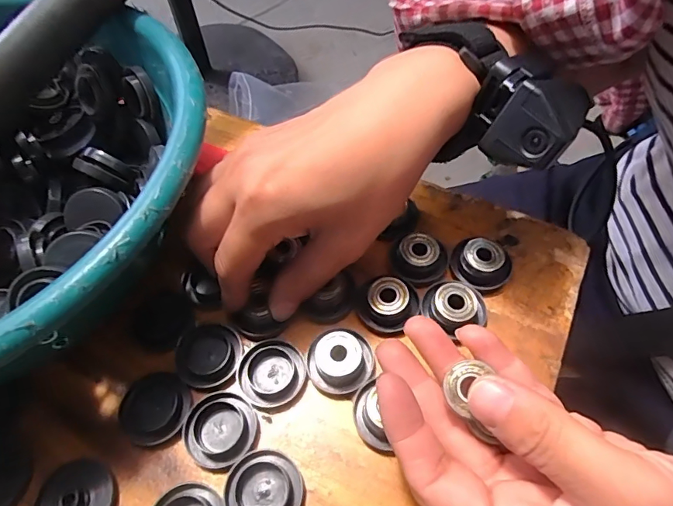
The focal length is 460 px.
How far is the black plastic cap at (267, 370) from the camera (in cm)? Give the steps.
Edge pixels: (237, 375), (306, 375)
Actual size ≈ 3.4 cm
Size in the image = 306 − 237 = 69 px
Distance = focal length × actual size ÷ size in the image = 460 × 3.4 ÷ 69 = 22.7 cm
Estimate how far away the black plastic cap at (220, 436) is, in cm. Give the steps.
Edge pixels: (220, 392), (220, 471)
Actual size ≈ 3.7 cm
Size in the image = 471 − 392 = 79 px
Distance = focal length × actual size ÷ size in the image = 460 × 3.7 ÷ 79 = 21.5 cm
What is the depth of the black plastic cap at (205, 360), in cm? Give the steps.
Edge pixels: (175, 352), (243, 351)
Actual size ≈ 3.5 cm
Size in the image = √((243 − 175)² + (352 − 351)²) = 68 px
Distance = focal length × actual size ÷ size in the image = 460 × 3.5 ÷ 68 = 23.7 cm
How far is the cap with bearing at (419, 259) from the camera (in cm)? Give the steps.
Edge pixels: (390, 259), (447, 259)
Actual size ≈ 3.2 cm
Size in the image = 447 − 390 = 57 px
Distance = focal length × actual size ÷ size in the image = 460 × 3.2 ÷ 57 = 25.8 cm
